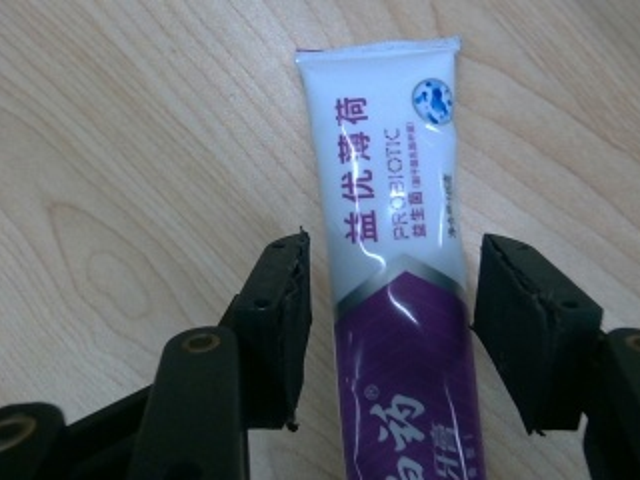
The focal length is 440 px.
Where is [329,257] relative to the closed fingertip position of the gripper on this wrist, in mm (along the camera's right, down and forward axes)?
(-16, -2, 0)

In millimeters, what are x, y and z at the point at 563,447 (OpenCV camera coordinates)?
(68, 58, 115)

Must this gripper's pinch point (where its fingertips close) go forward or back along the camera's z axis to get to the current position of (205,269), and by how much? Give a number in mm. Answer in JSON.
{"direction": "forward", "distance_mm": 20}

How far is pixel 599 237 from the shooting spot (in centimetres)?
11.6

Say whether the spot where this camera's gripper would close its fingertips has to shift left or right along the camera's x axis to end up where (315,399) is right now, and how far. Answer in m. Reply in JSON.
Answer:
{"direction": "left", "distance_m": 0.020}

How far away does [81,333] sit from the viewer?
0.135 metres

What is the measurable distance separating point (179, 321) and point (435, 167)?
0.279 ft

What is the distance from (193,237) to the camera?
0.132 meters

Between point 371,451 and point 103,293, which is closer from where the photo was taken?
point 371,451

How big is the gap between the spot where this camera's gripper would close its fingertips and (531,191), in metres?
0.047

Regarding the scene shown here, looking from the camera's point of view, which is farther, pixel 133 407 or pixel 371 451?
pixel 371 451

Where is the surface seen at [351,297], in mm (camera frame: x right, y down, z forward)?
(8, 14, 106)

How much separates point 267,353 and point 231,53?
0.099 meters

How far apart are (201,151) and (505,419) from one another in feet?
0.385

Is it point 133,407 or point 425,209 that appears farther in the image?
point 425,209

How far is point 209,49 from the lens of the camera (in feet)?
0.442

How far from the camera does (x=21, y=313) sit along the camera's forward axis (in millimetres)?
138

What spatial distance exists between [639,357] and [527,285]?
0.80 inches

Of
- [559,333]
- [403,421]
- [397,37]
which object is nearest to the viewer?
[559,333]

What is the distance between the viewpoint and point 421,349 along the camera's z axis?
0.103 metres

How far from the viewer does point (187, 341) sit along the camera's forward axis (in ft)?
0.231

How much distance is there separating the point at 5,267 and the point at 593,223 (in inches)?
6.86

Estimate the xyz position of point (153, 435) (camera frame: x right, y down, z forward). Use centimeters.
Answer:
(-1.9, 2.3, 5.3)

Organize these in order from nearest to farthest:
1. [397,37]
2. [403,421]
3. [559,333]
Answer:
[559,333]
[403,421]
[397,37]

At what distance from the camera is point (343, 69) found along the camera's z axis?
11.7 centimetres

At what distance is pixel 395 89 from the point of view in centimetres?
11.2

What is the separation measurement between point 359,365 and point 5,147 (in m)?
0.127
